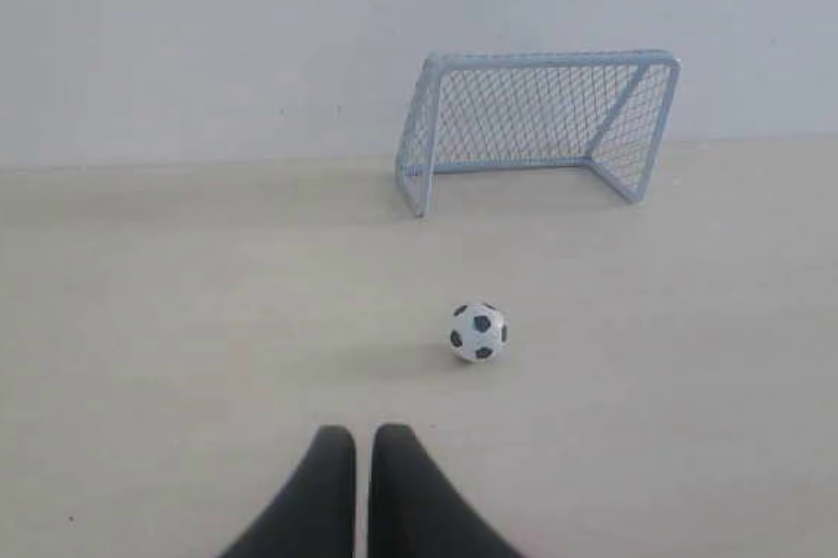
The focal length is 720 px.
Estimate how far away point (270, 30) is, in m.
0.596
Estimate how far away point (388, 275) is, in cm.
51.4
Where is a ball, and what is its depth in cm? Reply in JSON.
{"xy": [479, 331], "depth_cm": 41.0}
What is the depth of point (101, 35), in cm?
57.5
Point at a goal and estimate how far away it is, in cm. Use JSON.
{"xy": [537, 124], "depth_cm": 66.8}
